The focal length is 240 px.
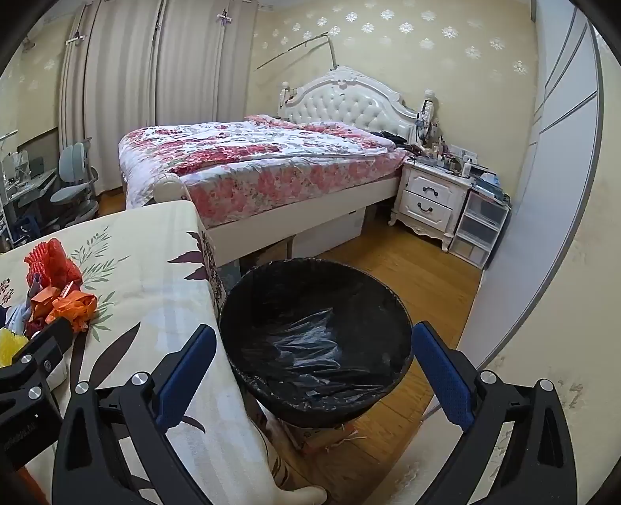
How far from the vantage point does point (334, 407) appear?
0.692 ft

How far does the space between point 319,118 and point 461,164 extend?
157.7 centimetres

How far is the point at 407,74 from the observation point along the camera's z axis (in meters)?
1.671

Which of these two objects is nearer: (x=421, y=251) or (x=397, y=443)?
(x=397, y=443)

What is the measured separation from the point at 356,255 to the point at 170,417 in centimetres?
150.8

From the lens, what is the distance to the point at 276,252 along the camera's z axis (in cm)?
118.7

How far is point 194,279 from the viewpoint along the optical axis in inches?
10.44

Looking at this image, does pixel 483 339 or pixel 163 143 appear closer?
pixel 483 339

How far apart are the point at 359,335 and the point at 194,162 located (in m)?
0.706

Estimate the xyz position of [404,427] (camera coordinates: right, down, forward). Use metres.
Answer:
(0.324, 0.603, 0.634)

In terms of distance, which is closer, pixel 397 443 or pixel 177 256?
pixel 177 256

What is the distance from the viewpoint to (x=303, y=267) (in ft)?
1.408

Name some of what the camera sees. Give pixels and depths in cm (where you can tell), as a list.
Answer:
- black-lined trash bin (316, 338): 39.7 cm
- white wardrobe (547, 191)

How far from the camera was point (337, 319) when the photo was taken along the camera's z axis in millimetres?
411

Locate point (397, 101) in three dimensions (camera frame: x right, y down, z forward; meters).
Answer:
(0.792, -1.383, 1.812)

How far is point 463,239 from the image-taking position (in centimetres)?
157.3

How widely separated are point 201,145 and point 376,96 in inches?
70.30

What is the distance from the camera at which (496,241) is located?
1.417 meters
